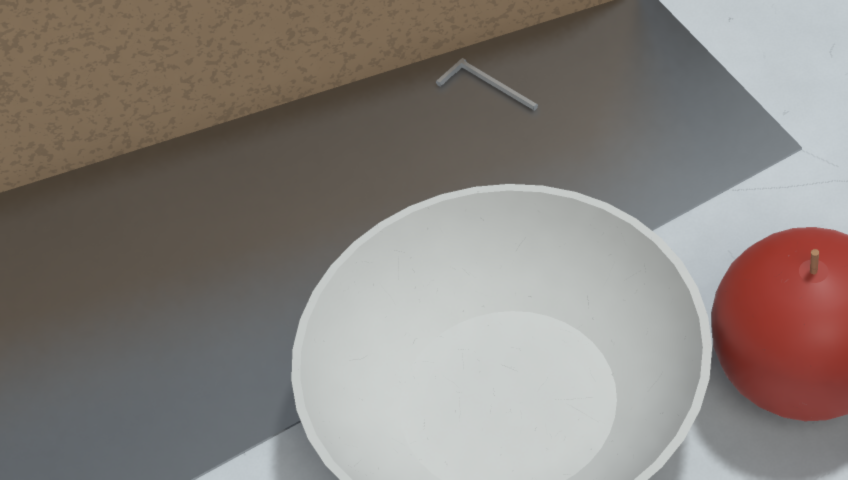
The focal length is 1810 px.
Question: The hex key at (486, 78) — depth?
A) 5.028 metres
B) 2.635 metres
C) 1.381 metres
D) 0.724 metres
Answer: D

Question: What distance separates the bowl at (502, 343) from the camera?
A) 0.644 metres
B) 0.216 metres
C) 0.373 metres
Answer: A

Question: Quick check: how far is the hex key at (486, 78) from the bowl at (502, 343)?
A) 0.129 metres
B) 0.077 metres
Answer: A

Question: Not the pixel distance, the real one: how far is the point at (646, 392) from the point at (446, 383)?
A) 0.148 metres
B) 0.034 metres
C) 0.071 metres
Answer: C

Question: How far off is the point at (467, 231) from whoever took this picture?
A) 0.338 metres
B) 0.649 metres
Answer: B

